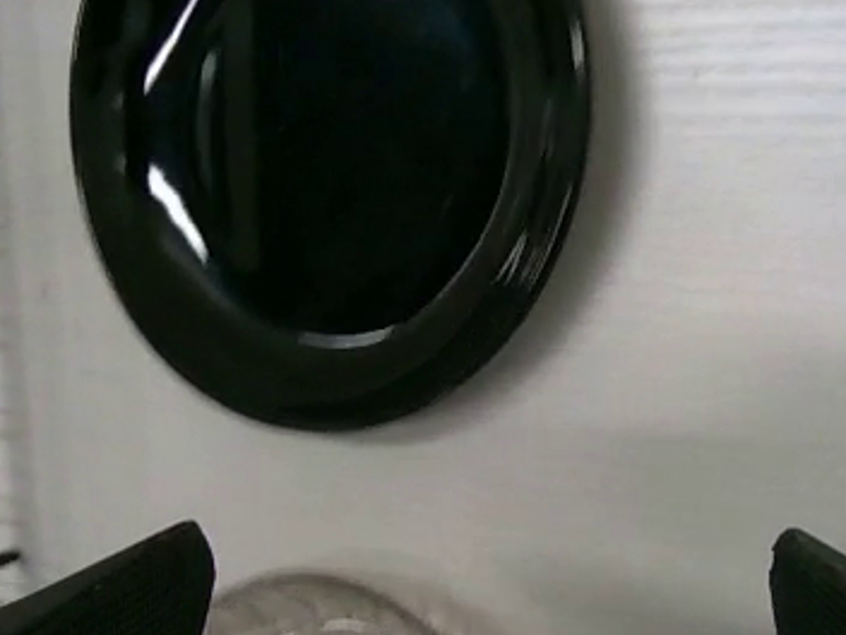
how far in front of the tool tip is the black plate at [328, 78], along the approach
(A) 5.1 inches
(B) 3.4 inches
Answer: (A) 5.1 inches
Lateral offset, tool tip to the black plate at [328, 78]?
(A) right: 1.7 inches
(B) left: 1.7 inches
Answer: (B) left: 1.7 inches
